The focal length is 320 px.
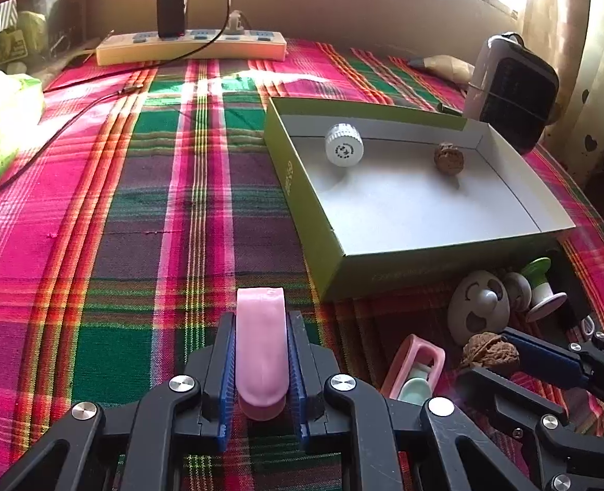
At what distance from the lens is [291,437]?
4.44 inches

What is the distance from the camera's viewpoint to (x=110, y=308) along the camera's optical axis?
12.9cm

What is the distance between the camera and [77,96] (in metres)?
0.25

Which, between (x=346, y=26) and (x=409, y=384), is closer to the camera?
(x=409, y=384)

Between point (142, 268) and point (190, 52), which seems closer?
point (142, 268)

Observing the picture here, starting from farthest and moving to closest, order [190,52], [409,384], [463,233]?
[190,52], [463,233], [409,384]

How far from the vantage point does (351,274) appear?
0.14 metres

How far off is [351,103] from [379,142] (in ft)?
0.15

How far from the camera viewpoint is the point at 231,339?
0.10 m

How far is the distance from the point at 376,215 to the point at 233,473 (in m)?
0.16

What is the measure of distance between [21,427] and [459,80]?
662 mm

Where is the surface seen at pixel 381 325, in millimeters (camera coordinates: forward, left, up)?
(154, -40, -39)

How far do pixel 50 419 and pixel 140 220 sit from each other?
11.8cm

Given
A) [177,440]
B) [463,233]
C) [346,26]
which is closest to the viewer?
[177,440]

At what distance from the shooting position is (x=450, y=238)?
20.5 centimetres

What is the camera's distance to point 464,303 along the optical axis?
152 mm

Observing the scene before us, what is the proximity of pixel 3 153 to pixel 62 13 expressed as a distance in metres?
0.36

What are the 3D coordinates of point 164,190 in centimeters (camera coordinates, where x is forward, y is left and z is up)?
(18.2, 8.4, 3.4)

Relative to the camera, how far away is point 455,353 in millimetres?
151

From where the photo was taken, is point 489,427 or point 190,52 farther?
point 190,52

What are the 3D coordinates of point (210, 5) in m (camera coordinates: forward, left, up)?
(0.438, 0.148, 0.428)

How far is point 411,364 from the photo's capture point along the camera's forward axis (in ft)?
0.40

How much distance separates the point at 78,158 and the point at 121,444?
8.31 inches
